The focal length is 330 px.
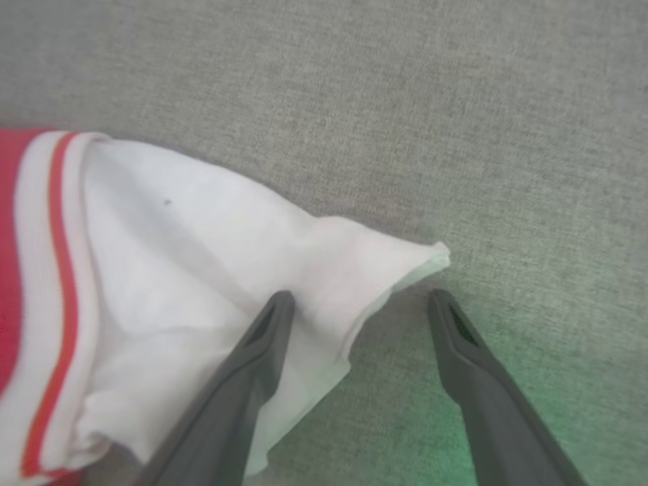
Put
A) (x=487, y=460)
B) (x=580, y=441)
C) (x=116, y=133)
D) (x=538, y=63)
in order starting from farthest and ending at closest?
(x=116, y=133)
(x=538, y=63)
(x=580, y=441)
(x=487, y=460)

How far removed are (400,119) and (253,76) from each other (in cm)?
6.2

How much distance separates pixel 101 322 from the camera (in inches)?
4.31

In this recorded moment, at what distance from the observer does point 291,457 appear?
0.108m

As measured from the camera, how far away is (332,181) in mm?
121

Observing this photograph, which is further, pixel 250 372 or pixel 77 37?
pixel 77 37

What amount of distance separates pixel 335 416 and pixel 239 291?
0.051 m

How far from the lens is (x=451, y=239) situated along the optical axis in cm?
11.1

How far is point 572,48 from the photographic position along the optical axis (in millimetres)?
119

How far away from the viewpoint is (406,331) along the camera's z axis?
0.354 feet

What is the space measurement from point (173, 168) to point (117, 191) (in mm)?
20

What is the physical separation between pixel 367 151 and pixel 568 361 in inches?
3.79

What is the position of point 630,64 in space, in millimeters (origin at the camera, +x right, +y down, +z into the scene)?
(117, -69, 114)

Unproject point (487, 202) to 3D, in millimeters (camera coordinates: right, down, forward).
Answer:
(57, -14, 111)

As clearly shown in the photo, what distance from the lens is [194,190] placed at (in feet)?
0.383

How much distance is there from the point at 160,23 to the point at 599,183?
0.620 ft

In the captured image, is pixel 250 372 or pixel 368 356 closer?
pixel 250 372

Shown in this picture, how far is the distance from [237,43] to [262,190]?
0.072 m

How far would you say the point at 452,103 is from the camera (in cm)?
12.0

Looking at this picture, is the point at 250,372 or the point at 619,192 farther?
the point at 619,192

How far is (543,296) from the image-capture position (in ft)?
0.336

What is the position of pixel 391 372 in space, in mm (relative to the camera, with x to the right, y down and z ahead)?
(22, 42, 107)

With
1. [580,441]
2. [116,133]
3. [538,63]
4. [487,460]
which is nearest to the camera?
[487,460]
